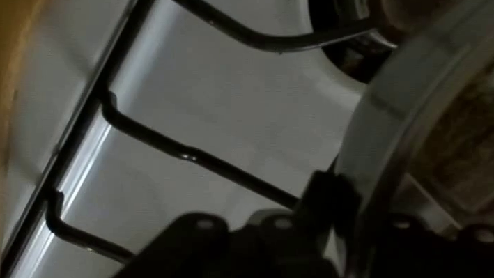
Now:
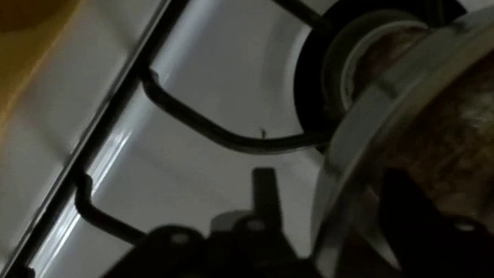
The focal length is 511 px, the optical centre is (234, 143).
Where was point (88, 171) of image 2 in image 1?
[111, 88]
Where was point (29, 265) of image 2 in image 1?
[58, 187]
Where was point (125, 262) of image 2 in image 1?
on the gripper
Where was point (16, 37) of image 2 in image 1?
out of view
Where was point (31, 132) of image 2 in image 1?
[55, 46]
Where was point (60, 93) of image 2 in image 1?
[81, 4]
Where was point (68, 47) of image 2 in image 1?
out of view
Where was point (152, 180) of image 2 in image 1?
[173, 101]
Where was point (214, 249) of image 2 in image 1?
on the gripper
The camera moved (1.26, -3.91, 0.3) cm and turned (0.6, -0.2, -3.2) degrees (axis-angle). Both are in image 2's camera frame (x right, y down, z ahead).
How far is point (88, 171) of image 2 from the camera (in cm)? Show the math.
Match in image 1: (111, 88)
Lens distortion: small
With the camera's turn undone = (111, 88) rotated by (-0.6, 0.2, 3.2) degrees = (116, 87)
Parallax in y = 87 − 171 = -84 px
Pixels from centre = 87 − 143 = -56 px
Depth = (focal length × move down − pixels from centre × move ahead) ÷ parallax = (511 × (-3.91) − (-56) × 0.3) ÷ (-84) = (-1998.01 − (-16.8)) ÷ (-84) = -1981.21 ÷ (-84) = 23.6 cm
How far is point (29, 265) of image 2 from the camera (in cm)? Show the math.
Match in image 1: (58, 187)
Lens distortion: small
With the camera's turn undone = (58, 187) rotated by (-0.6, 0.2, 3.2) degrees = (58, 182)
Parallax in y = 182 − 265 = -83 px
Pixels from centre = 182 − 143 = 39 px
Depth = (focal length × move down − pixels from centre × move ahead) ÷ parallax = (511 × (-3.91) − 39 × 0.3) ÷ (-83) = (-1998.01 − 11.7) ÷ (-83) = -2009.71 ÷ (-83) = 24.2 cm
